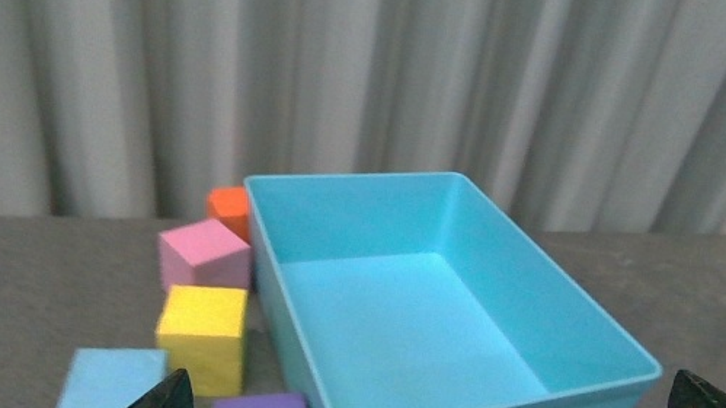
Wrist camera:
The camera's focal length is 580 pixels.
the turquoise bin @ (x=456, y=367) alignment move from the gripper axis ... Right by 66 mm, then down by 276 mm.
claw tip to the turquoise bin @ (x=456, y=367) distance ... 429 mm.
